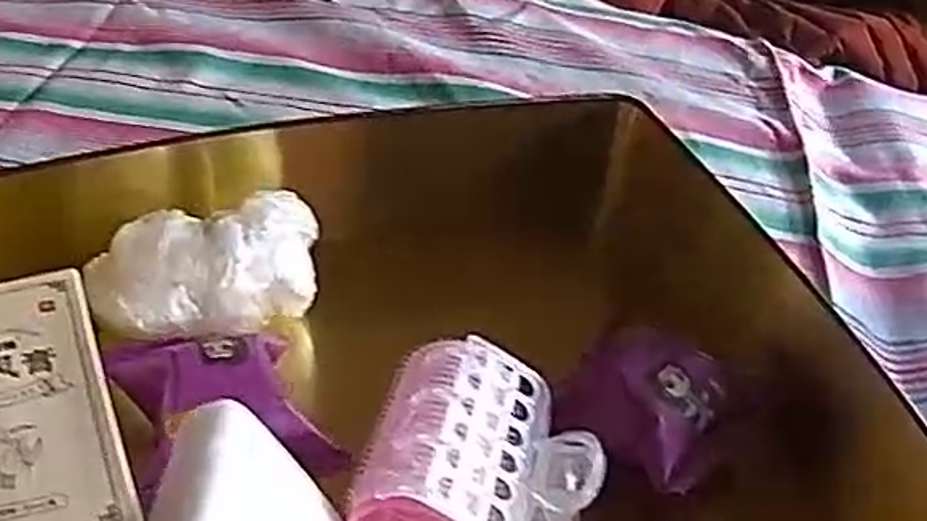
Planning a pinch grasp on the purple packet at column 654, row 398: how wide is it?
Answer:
Looks like 5.0 cm.
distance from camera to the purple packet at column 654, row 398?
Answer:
I'd estimate 27.1 cm.
